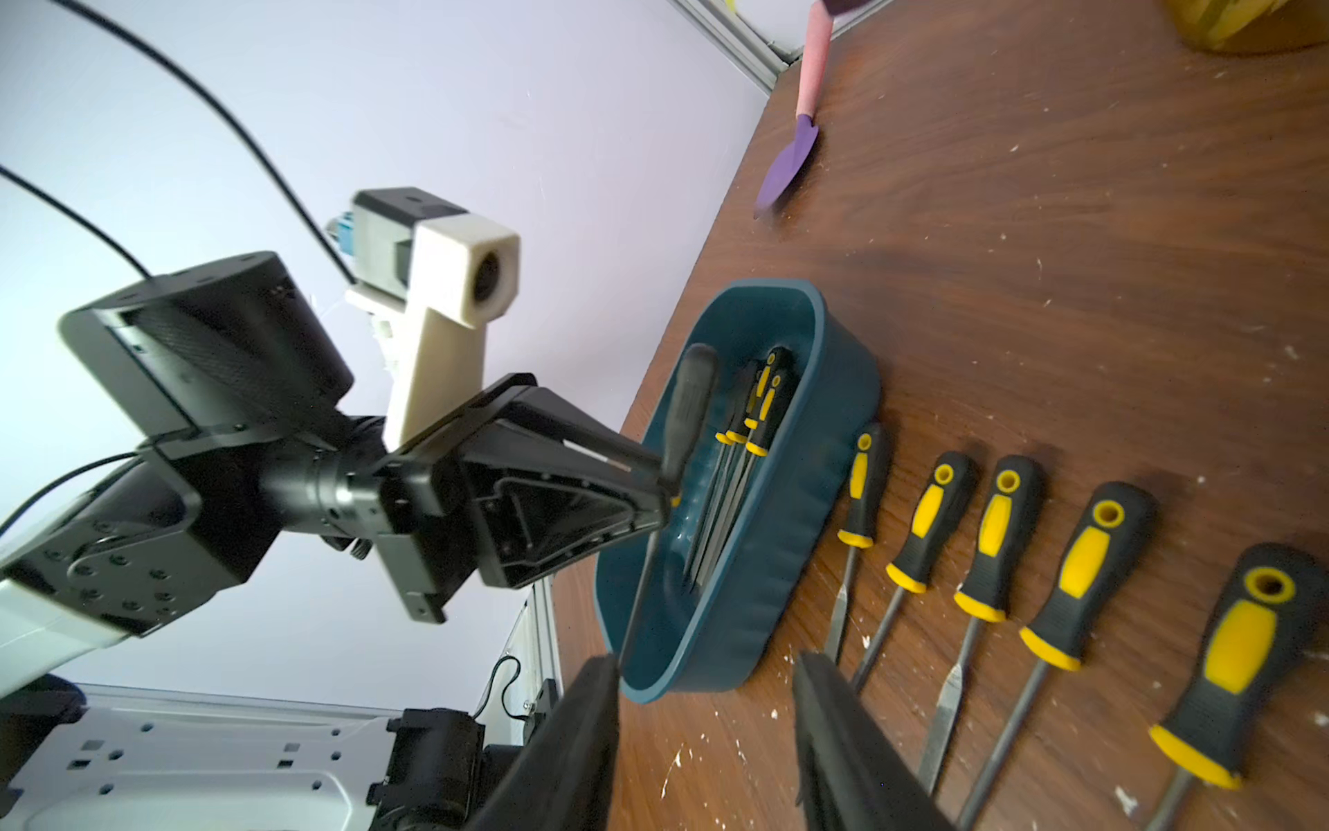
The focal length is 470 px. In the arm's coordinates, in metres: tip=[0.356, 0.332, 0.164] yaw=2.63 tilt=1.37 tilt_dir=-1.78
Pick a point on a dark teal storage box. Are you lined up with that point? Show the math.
Dark teal storage box: at (790, 575)
Going straight down, the gripper lands at: (1058, 766)
Offset right in the picture ≈ -0.090 m
Offset up in the picture ≈ 0.094 m
Picture right, in the arm's axes = (cos(yaw), sin(yaw)) = (cos(2.63), sin(2.63)) = (-0.872, 0.490)
Picture up, in the arm's axes = (-sin(yaw), cos(yaw)) = (-0.490, -0.872)
Move = offset right × picture right + offset up × picture up = -0.090 × (-0.872, 0.490) + 0.094 × (-0.490, -0.872) = (0.032, -0.126) m
Goal = tip + move = (0.356, 0.332) + (0.032, -0.126) = (0.388, 0.206) m
Length of the move = √(0.032² + (-0.126)²) = 0.130 m
Lined up (within 0.02 m)? 0.130 ≥ 0.02, so no
